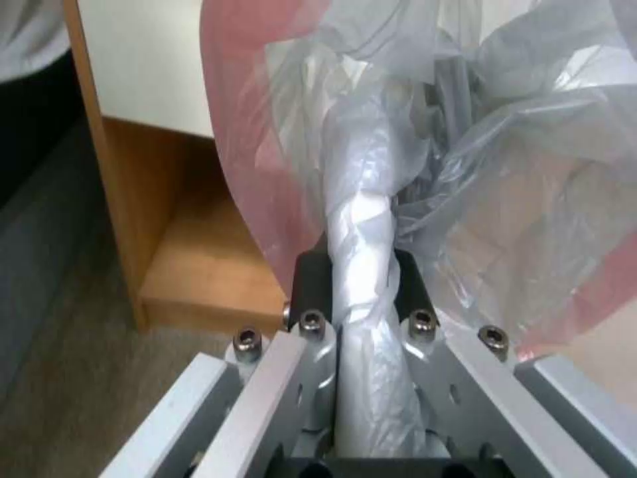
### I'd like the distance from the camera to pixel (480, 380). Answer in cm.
7.4

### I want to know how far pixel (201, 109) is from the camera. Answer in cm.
30.4

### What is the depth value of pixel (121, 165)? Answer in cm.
36.1

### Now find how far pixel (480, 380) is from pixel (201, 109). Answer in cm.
29.7

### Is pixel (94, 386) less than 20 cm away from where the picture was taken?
No.

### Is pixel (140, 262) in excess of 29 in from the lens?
No.

